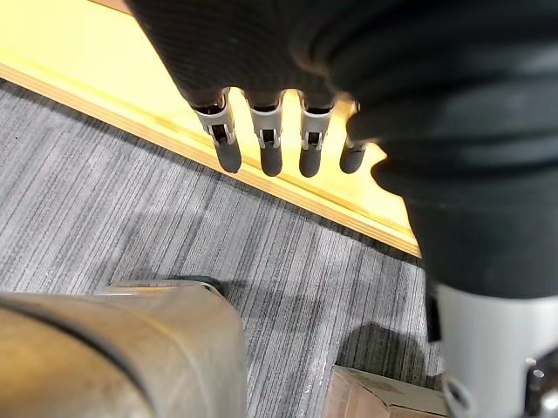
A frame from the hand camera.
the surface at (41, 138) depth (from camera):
18.0 inches
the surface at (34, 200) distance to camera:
17.2 inches
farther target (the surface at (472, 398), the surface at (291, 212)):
the surface at (291, 212)
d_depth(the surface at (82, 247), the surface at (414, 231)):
14.7 inches
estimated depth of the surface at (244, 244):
19.7 inches
